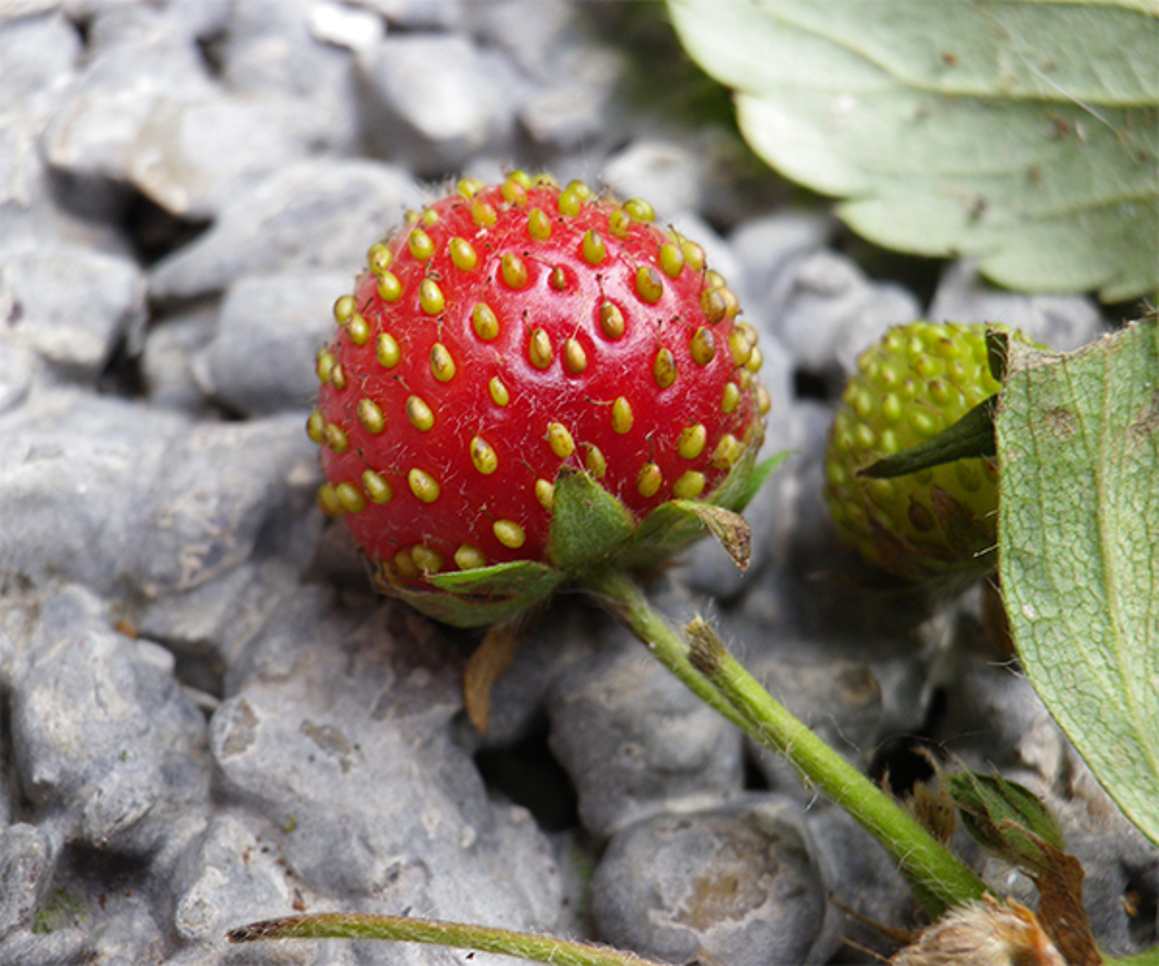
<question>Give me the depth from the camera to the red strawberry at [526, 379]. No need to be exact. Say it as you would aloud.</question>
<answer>Four centimetres</answer>
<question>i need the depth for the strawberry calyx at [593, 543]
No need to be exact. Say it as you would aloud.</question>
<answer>Four centimetres</answer>
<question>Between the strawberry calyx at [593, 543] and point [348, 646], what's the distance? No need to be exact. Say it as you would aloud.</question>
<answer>One centimetre</answer>
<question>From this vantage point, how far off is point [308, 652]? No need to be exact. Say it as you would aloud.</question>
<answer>Five centimetres</answer>
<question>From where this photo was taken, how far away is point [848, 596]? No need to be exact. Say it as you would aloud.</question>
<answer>Six centimetres</answer>
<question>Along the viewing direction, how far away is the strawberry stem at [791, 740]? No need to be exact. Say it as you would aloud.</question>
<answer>Four centimetres</answer>
